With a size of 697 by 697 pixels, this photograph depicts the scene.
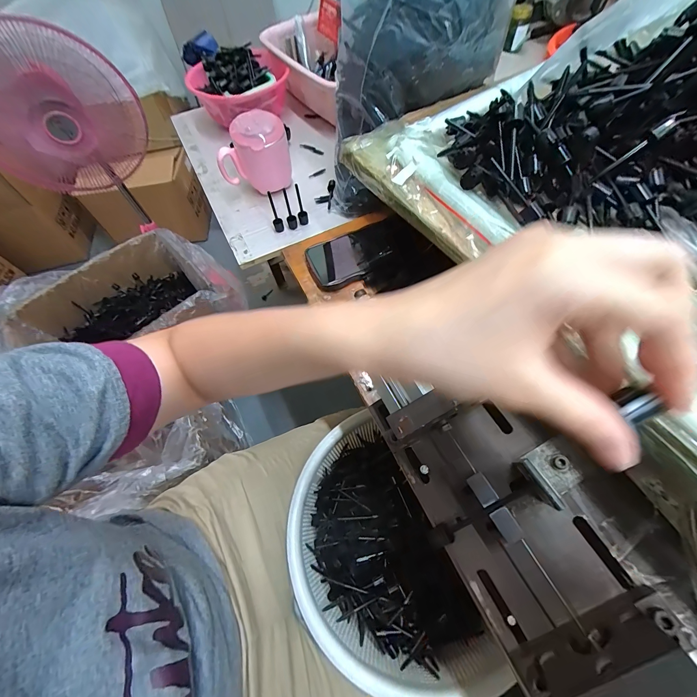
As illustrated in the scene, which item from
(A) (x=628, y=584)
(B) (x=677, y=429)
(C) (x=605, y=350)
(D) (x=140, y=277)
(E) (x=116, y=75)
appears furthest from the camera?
(D) (x=140, y=277)

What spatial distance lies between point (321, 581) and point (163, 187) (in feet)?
4.797

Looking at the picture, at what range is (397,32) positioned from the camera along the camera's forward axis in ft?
1.064

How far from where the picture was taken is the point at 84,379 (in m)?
0.187

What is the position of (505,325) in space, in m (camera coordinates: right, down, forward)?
(0.057, -0.009, 0.114)

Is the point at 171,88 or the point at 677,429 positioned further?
the point at 171,88

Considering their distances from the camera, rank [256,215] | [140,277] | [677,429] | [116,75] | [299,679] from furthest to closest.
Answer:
[140,277]
[116,75]
[256,215]
[299,679]
[677,429]

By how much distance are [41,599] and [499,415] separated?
1.055 ft

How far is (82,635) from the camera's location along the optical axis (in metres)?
0.173

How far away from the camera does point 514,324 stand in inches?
4.46

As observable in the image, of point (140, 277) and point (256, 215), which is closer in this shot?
point (256, 215)

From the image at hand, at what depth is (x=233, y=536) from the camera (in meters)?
0.391

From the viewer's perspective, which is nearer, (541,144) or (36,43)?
(541,144)

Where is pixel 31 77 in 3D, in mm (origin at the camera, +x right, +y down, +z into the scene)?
(-630, -540, 625)

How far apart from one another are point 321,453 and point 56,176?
0.958 m

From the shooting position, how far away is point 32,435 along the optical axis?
0.163m

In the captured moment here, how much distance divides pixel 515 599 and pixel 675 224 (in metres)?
0.318

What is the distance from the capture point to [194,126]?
25.50 inches

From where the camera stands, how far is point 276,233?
19.21 inches

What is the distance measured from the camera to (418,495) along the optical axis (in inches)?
11.11

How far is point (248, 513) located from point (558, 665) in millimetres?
334

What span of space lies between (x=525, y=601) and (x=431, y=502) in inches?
3.55

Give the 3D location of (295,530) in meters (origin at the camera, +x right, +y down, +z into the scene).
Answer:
(-0.076, 0.259, 0.446)
